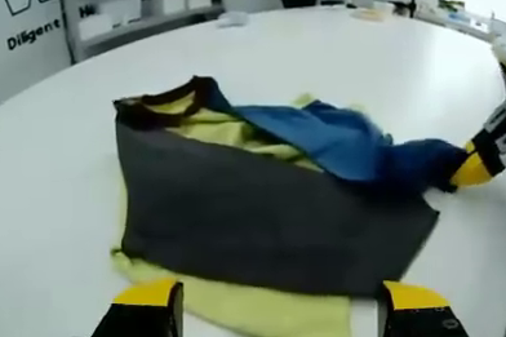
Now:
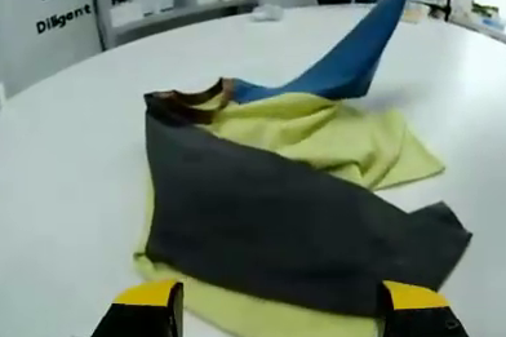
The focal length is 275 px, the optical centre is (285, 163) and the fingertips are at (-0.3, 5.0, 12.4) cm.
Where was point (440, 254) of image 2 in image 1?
[409, 232]
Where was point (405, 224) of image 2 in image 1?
[372, 205]
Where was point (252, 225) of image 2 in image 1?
[223, 216]
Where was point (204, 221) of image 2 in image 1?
[177, 216]
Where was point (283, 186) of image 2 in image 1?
[251, 179]
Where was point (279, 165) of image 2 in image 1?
[245, 159]
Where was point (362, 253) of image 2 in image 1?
[331, 236]
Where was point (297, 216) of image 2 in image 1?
[265, 205]
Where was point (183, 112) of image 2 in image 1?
[152, 117]
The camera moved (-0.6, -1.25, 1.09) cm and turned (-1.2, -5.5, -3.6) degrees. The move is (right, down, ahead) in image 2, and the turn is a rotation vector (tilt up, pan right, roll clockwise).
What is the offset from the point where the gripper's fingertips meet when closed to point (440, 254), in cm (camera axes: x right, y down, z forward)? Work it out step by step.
Same point in image 1: (409, 232)
Lens distortion: too large to triangulate
Depth ≈ 19.3 cm
Right of the camera ≈ 12.9 cm
Down from the camera ≈ 7.5 cm
From the fingertips = (right, down, depth) − fingertips = (12.9, 7.5, 19.3) − (-0.3, 5.0, 12.4) = (13.2, 2.5, 6.9) cm
Would the fingertips close on that exact spot? no
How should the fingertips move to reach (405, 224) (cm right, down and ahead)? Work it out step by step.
Same point in image 1: (372, 205)
Lens distortion: too large to triangulate
Depth ≈ 21.5 cm
Right of the camera ≈ 10.3 cm
Down from the camera ≈ 5.1 cm
From the fingertips = (right, down, depth) − fingertips = (10.3, 5.1, 21.5) − (-0.3, 5.0, 12.4) = (10.6, 0.1, 9.1) cm
Would the fingertips close on that exact spot? no
